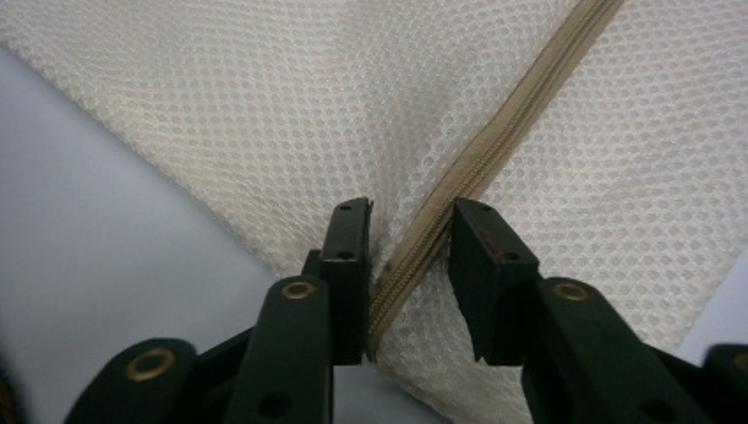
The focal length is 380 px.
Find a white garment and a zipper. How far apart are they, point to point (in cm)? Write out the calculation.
White garment: pixel (300, 105), depth ~ 11.7 cm
Zipper: pixel (468, 177), depth ~ 10.0 cm
Offset in the image plane ~ 5.3 cm
Depth offset = 11.7 - 10.0 = 1.7 cm
Total distance = sqrt(offset in the image plane**2 + depth offset**2) = sqrt(5.3**2 + 1.7**2) = 5.6 cm
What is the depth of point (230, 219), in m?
0.111
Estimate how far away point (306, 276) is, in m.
0.073
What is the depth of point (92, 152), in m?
0.130
